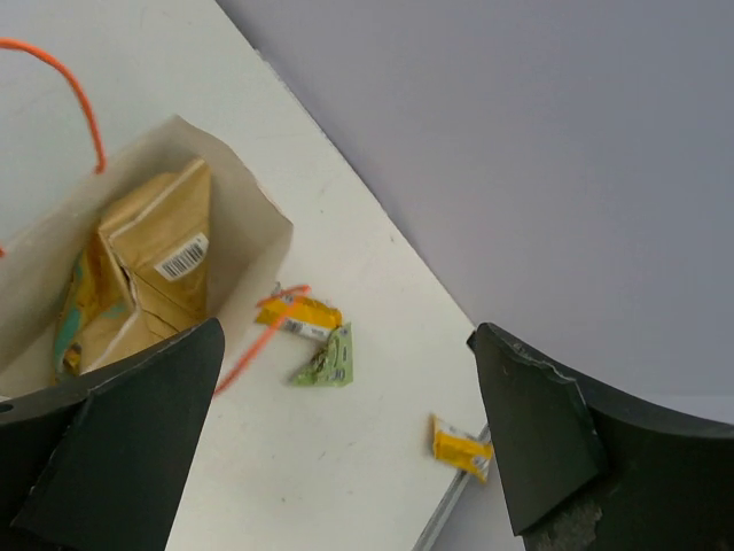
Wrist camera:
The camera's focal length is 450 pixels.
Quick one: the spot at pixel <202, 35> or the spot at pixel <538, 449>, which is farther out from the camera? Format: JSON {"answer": "spot at pixel <202, 35>"}
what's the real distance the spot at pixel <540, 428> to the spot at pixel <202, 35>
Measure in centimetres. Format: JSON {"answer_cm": 71.6}
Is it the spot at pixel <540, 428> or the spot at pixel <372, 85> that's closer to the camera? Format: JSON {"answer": "spot at pixel <540, 428>"}
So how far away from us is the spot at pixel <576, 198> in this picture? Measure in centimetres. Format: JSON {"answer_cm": 51.6}
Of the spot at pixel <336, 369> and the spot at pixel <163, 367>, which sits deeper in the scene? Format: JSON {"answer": "spot at pixel <336, 369>"}
